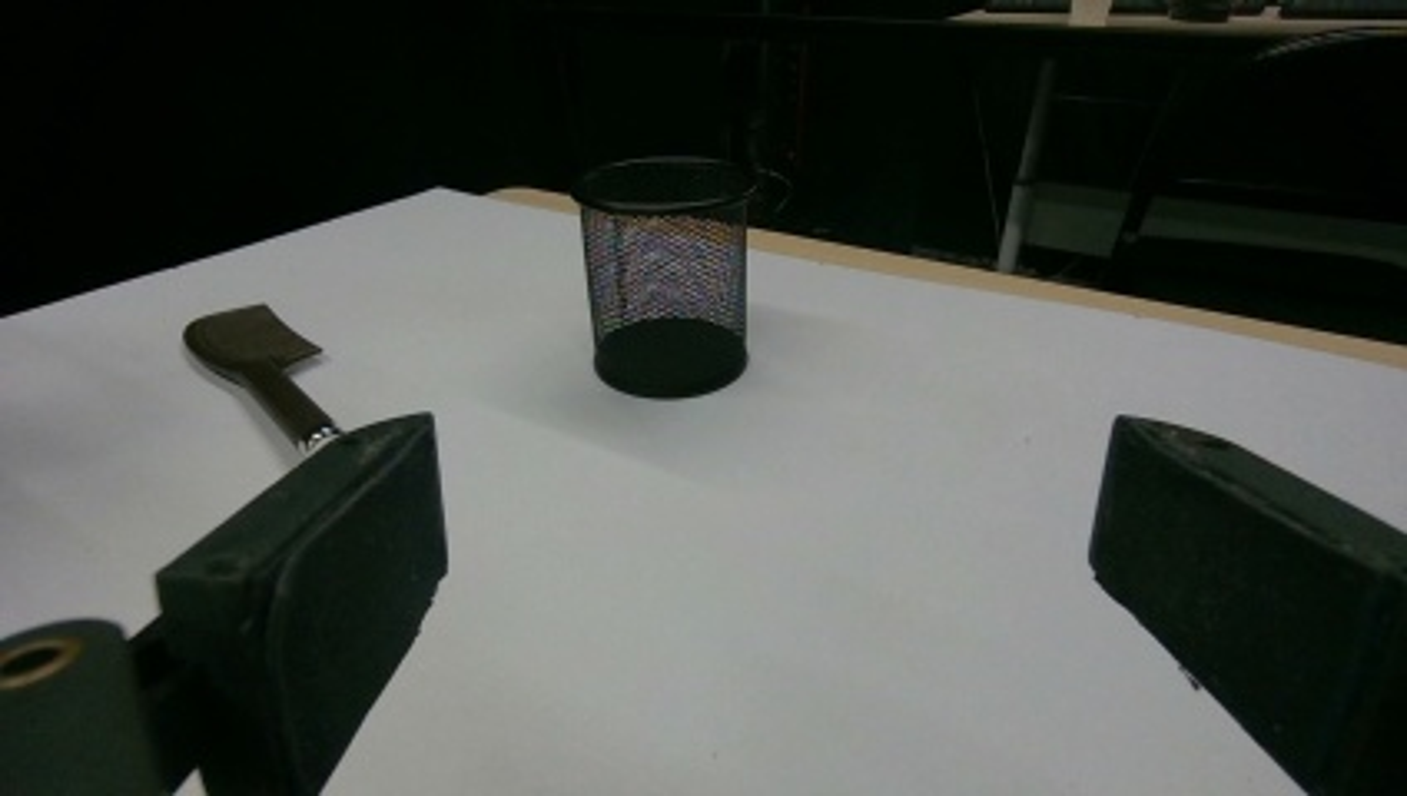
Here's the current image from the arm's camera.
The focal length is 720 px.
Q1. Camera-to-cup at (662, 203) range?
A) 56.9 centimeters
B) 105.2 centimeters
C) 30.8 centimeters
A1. C

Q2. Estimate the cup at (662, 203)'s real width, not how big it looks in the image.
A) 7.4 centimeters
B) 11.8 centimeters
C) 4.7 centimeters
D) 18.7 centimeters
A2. A

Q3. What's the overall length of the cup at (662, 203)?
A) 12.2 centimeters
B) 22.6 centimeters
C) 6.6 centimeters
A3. A

